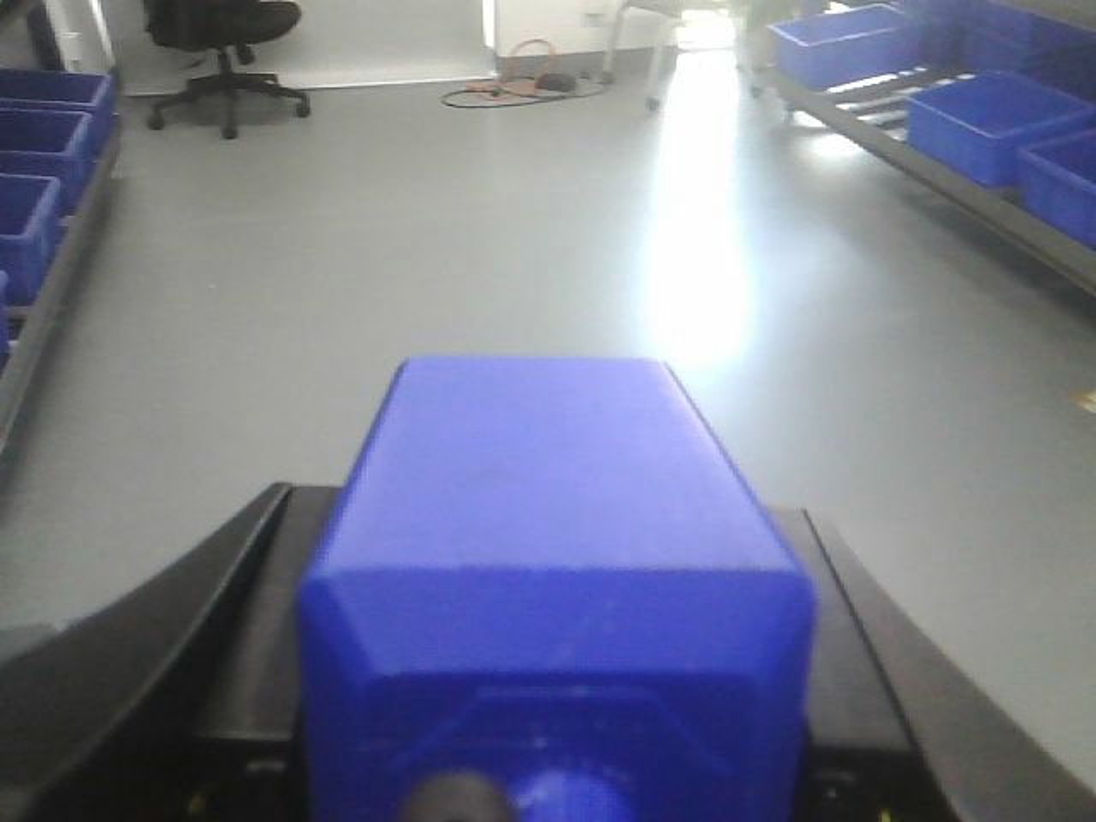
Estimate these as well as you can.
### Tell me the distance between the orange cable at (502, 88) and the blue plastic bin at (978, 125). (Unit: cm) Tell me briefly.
About 201.6 centimeters.

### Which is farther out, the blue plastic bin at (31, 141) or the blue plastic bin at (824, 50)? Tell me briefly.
the blue plastic bin at (824, 50)

